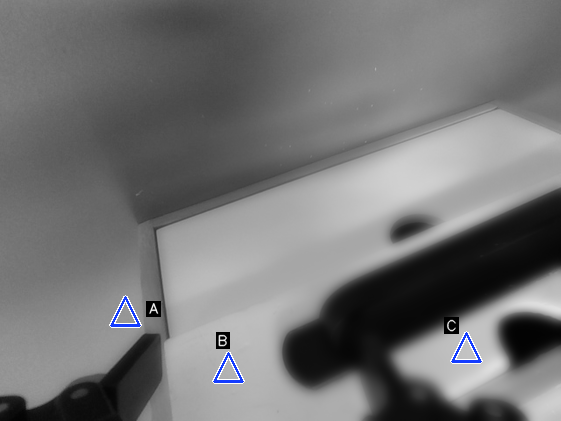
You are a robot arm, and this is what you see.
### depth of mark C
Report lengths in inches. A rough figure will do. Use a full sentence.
Mark C has a depth from the camera of 7 in.

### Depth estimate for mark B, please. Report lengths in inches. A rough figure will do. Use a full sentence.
The depth of mark B is 7 in.

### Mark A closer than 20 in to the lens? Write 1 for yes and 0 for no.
1

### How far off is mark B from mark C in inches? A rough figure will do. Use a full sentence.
Measured point to point, mark C and mark B are 5 in apart.

